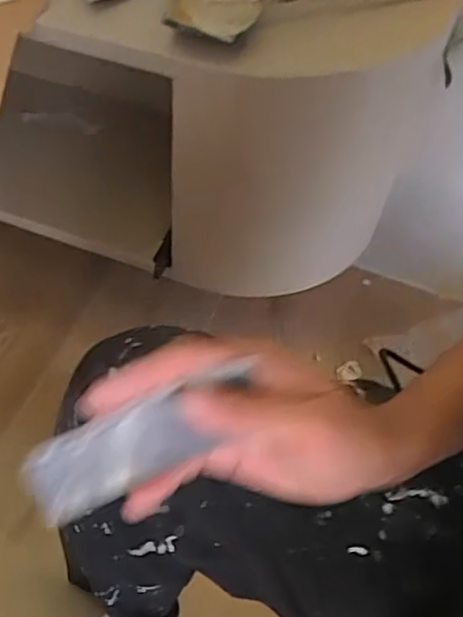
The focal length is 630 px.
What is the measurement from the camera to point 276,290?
0.853 metres

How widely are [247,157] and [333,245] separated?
0.237 metres

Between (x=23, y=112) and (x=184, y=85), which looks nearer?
(x=184, y=85)

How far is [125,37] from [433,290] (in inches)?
27.31

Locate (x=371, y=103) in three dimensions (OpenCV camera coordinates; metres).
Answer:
(0.133, -0.194, 0.698)

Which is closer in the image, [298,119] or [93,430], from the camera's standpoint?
[93,430]

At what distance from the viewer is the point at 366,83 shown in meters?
0.668

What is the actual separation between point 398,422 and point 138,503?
0.464ft

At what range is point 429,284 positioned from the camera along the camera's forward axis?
3.655 ft

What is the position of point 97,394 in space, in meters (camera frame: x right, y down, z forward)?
(-0.059, 0.038, 0.271)

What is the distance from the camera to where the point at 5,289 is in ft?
3.773

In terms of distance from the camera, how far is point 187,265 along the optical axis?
72.9 cm

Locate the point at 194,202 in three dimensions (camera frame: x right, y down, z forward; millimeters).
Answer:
(-40, -100, 662)

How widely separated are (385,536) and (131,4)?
548 mm

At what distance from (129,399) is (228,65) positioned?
430 millimetres

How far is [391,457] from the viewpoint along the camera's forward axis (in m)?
0.317

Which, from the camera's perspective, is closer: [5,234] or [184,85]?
[184,85]

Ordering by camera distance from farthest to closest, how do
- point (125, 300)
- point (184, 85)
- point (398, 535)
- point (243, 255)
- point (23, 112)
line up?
point (125, 300)
point (23, 112)
point (243, 255)
point (184, 85)
point (398, 535)

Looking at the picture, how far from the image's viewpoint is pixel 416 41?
679 mm

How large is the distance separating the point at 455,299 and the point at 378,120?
1.534 feet

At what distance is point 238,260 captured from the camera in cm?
74.7

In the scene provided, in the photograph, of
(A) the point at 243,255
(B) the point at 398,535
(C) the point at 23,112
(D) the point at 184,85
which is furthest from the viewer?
(C) the point at 23,112

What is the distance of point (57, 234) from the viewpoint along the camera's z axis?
88.5cm
